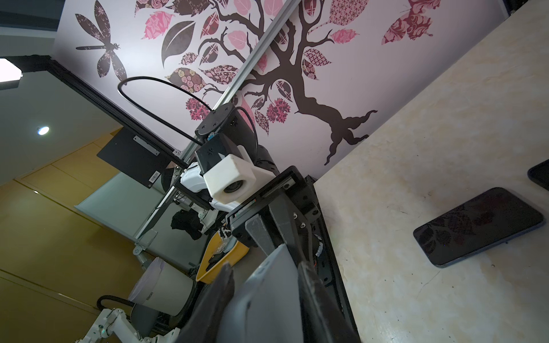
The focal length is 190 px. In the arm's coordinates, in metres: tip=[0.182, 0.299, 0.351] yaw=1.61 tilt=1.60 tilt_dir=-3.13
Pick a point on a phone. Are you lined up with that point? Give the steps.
Phone: pixel (494, 217)
Spot straight below the gripper: below the image
Gap right in the image ≈ 0.167 m
Gap up in the image ≈ 0.165 m
Image right, in the arm's axes = (cos(yaw), sin(yaw)) = (cos(1.61), sin(1.61)) = (-0.039, 0.999)
Image up, in the arm's axes = (-sin(yaw), cos(yaw)) = (-0.999, -0.039)
Move = gap right × image right + gap up × image up = 0.167 × (-0.039, 0.999) + 0.165 × (-0.999, -0.039) = (-0.171, 0.160) m
Goal = tip + move = (0.182, 0.299) + (-0.171, 0.160) = (0.011, 0.459) m
Distance to move = √((-0.171)² + 0.160²) = 0.234 m
Lined up (within 0.02 m)? 0.234 ≥ 0.02, so no
